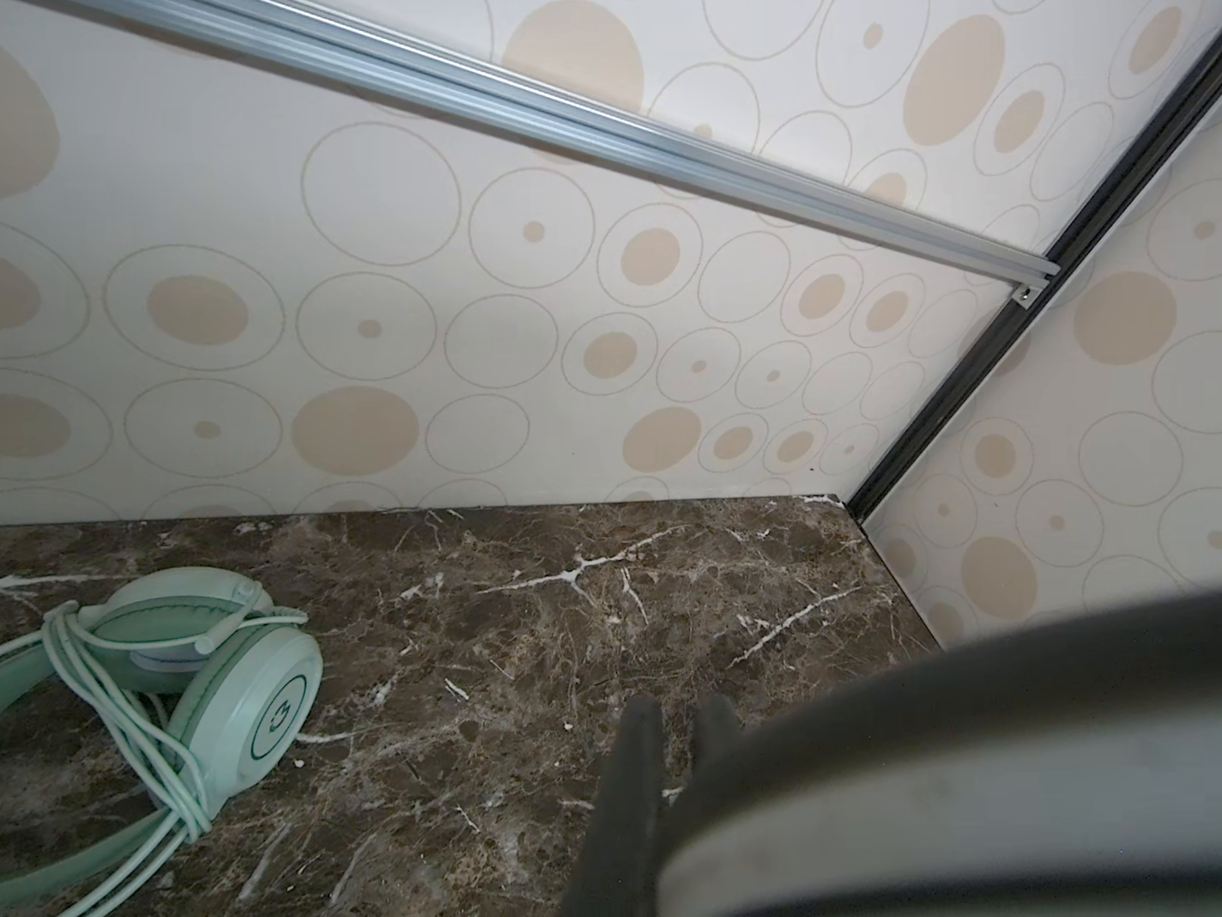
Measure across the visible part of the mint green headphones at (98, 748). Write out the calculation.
True size ~ 17.1 cm
Edges: (9, 642), (179, 845)
Apparent size = sqrt((179 - 9)**2 + (845 - 642)**2) = 265 px
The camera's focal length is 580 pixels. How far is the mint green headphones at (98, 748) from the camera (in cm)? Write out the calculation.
Depth = focal length * true size / apparent size = 580 * 17.1 / 265 = 37.4 cm
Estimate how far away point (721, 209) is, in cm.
53.2
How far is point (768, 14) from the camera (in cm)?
43.1
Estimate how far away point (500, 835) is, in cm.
44.5
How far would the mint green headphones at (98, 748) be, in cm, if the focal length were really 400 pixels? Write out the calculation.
Depth = focal length * true size / apparent size = 400 * 17.1 / 265 = 25.8 cm
